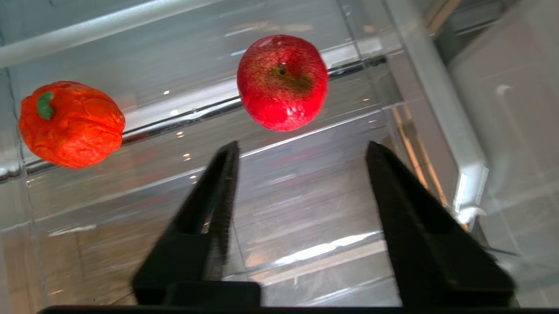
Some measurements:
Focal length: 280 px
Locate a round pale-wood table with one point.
I don't see any round pale-wood table in this image.
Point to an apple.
(x=282, y=83)
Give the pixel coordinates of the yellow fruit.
The camera can't see the yellow fruit from here.
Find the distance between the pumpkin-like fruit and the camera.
It's roughly 24.1cm from the lens.
